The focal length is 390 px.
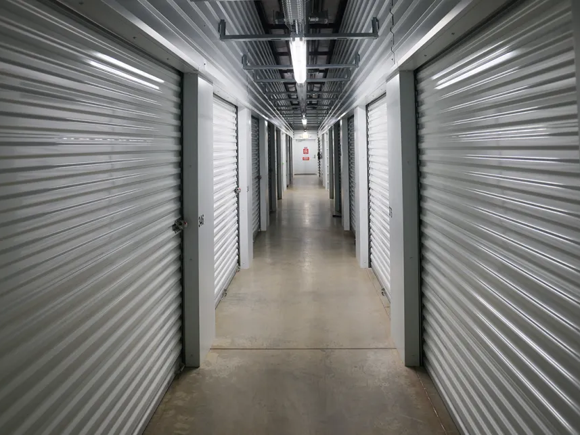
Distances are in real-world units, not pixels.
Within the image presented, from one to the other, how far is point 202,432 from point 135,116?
6.33 ft

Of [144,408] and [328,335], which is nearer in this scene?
[144,408]

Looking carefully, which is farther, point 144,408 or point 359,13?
point 359,13

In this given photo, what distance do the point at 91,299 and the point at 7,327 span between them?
20.4 inches

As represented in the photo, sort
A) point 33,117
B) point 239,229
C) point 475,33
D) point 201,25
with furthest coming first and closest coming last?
1. point 239,229
2. point 201,25
3. point 475,33
4. point 33,117

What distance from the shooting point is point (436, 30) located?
2.07m

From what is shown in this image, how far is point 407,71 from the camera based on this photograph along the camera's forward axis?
2963 millimetres

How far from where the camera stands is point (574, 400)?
1.32 metres

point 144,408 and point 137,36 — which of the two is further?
point 144,408

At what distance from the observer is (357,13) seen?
13.8ft

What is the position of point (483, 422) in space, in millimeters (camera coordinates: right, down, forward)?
(1005, 1065, 1997)

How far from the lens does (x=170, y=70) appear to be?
2.76m

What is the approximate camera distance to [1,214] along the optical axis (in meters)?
1.26

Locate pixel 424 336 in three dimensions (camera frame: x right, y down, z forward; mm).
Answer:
(1063, 940, 3038)

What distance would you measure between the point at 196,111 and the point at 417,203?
6.05 ft

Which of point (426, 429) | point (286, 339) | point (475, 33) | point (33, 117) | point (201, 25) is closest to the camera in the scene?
point (33, 117)

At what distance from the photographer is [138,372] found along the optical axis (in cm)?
232

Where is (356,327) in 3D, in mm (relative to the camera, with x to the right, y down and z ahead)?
(655, 1082, 3802)

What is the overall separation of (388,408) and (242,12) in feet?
13.5

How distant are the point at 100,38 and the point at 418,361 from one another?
3040mm

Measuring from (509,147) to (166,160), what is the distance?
2116 mm

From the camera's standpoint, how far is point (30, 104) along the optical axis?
140cm

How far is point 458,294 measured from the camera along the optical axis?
2.30 metres
